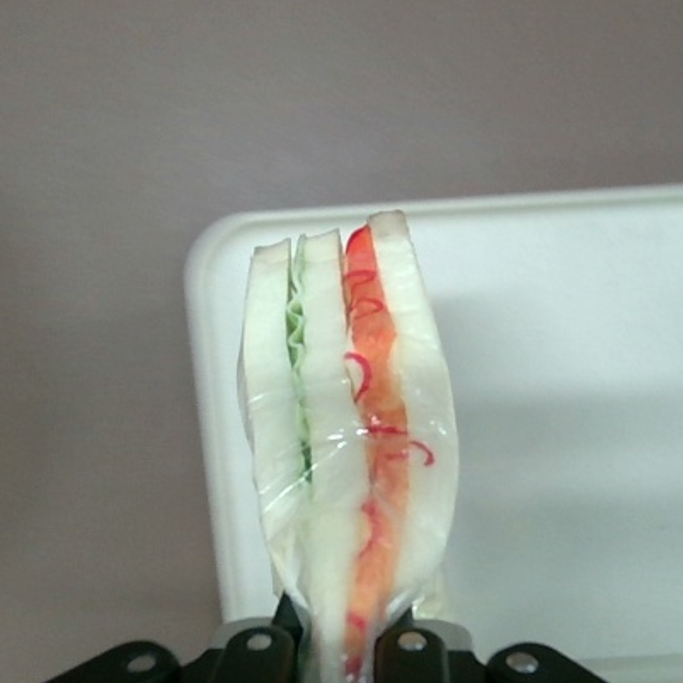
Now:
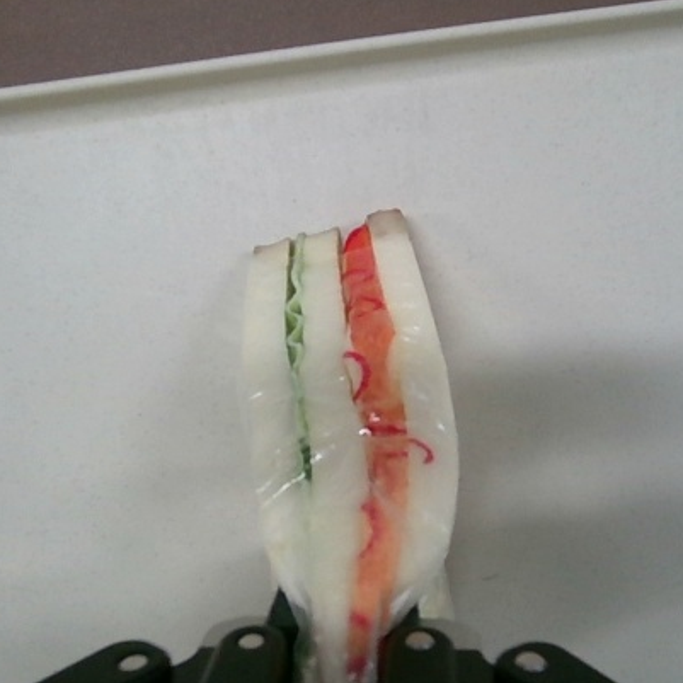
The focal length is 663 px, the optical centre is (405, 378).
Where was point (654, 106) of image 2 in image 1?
out of view
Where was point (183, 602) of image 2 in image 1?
[466, 524]
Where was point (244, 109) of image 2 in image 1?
[547, 221]
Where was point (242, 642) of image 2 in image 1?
on the gripper
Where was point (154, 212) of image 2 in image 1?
[484, 279]
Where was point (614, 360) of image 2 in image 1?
out of view
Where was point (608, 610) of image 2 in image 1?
out of view
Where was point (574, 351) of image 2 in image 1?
out of view
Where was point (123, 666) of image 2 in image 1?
on the gripper
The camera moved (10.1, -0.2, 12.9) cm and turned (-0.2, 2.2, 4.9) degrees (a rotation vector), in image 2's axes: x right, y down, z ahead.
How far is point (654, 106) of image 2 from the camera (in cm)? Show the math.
In image 1: out of view, so can't triangulate
Depth by eye ~ 20.6 cm
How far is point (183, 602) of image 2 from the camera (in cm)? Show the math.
In image 1: (466, 524)
Lens distortion: small
Without the rotation = (466, 524) rotated by (0.2, -2.2, -4.9) degrees = (452, 516)
Disparity in x = 452 - 183 = 269 px
Pixels from centre = 452 - 405 = 47 px
Depth = (focal length * move right - pixels from centre * move ahead) / disparity = (663 * 10.1 - 47 * 12.9) / 269 = (6696.3 - 606.3) / 269 = 6090 / 269 = 22.6 cm
